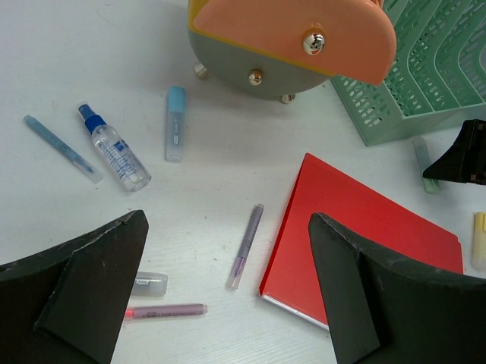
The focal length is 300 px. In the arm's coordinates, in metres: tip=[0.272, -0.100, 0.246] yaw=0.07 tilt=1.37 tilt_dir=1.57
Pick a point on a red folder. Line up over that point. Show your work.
Red folder: at (324, 189)
Spot straight below the gripper: (166, 284)
Gap right in the image ≈ 0.225 m
Gap up in the image ≈ 0.154 m
Image right, in the arm's axes = (cos(yaw), sin(yaw)) = (cos(0.07), sin(0.07)) = (0.998, 0.070)
Image up, in the arm's axes = (-sin(yaw), cos(yaw)) = (-0.070, 0.998)
Move = gap right · image right + gap up · image up = 0.225 · (0.998, 0.070) + 0.154 · (-0.070, 0.998) = (0.214, 0.169) m
Target = tip + move = (0.272, -0.100) + (0.214, 0.169) = (0.486, 0.069) m
Length of the move = √(0.214² + 0.169²) = 0.273 m
Lined up already (within 0.02 m)? 0.273 ≥ 0.02, so no
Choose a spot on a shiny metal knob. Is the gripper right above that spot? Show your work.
Shiny metal knob: at (314, 42)
Spot straight below the gripper: (166, 284)
Gap right in the image ≈ 0.085 m
Gap up in the image ≈ 0.187 m
Image right, in the arm's axes = (cos(yaw), sin(yaw)) = (cos(0.07), sin(0.07)) = (0.998, 0.070)
Image up, in the arm's axes = (-sin(yaw), cos(yaw)) = (-0.070, 0.998)
Move = gap right · image right + gap up · image up = 0.085 · (0.998, 0.070) + 0.187 · (-0.070, 0.998) = (0.072, 0.193) m
Target = tip + move = (0.272, -0.100) + (0.072, 0.193) = (0.344, 0.093) m
Length of the move = √(0.072² + 0.193²) = 0.206 m
Lined up (within 0.02 m)? 0.206 ≥ 0.02, so no
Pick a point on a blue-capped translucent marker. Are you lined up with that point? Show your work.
Blue-capped translucent marker: at (34, 124)
Spot straight below the gripper: (166, 284)
Gap right in the image ≈ -0.181 m
Gap up in the image ≈ 0.175 m
Image right, in the arm's axes = (cos(yaw), sin(yaw)) = (cos(0.07), sin(0.07)) = (0.998, 0.070)
Image up, in the arm's axes = (-sin(yaw), cos(yaw)) = (-0.070, 0.998)
Move = gap right · image right + gap up · image up = -0.181 · (0.998, 0.070) + 0.175 · (-0.070, 0.998) = (-0.193, 0.162) m
Target = tip + move = (0.272, -0.100) + (-0.193, 0.162) = (0.079, 0.062) m
Length of the move = √((-0.193)² + 0.162²) = 0.252 m
Lined up (within 0.02 m)? 0.252 ≥ 0.02, so no
